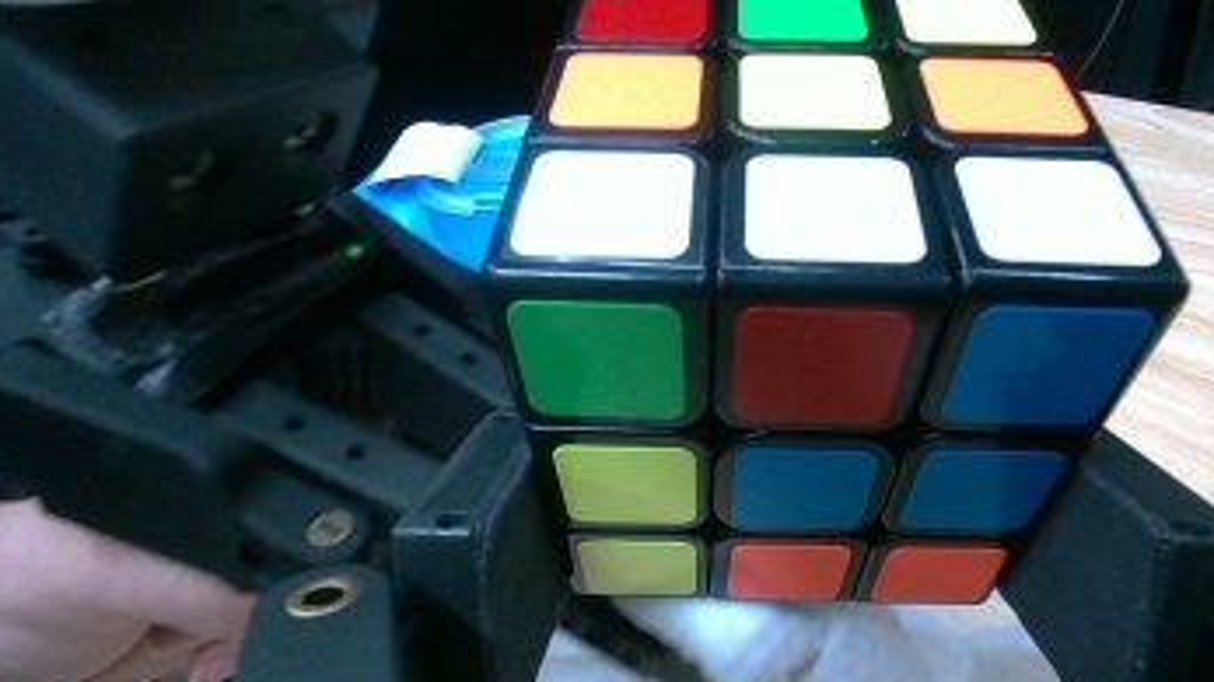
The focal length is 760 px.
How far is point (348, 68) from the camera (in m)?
0.118
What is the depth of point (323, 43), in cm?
11.9
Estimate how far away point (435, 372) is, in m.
0.131
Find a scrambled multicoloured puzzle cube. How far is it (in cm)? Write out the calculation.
Pixel: (837, 285)
Opposite edges: (491, 300), (1180, 300)
Apparent size = 1180 - 491 = 689 px
Physical size ≈ 5.0 cm
Distance from the camera = focal length * physical size / apparent size = 760 * 5.0 / 689 = 5.5 cm
